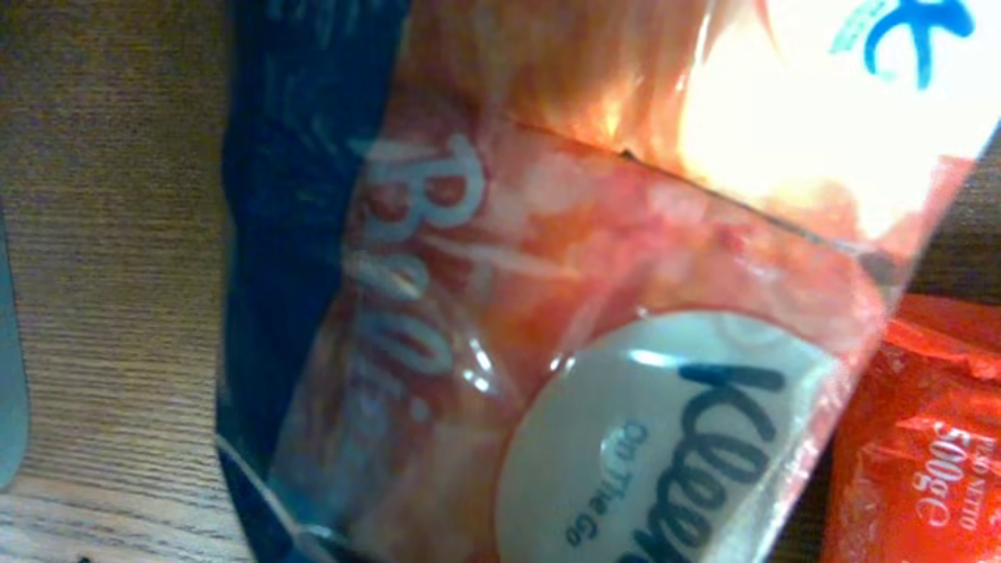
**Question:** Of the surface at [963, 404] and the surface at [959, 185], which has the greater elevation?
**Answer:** The surface at [963, 404]

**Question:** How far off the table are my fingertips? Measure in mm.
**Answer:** 27 millimeters

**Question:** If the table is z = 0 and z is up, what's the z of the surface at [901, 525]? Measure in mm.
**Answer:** 25 millimeters

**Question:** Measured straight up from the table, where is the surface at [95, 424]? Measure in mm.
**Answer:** 0 millimeters

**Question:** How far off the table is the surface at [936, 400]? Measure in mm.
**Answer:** 25 millimeters

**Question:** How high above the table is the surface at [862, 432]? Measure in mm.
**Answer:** 18 millimeters

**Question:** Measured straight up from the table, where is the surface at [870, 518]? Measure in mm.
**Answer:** 22 millimeters

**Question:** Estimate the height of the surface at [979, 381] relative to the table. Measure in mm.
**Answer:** 27 millimeters

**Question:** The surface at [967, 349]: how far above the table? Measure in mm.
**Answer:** 24 millimeters

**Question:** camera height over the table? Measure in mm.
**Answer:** 115 millimeters

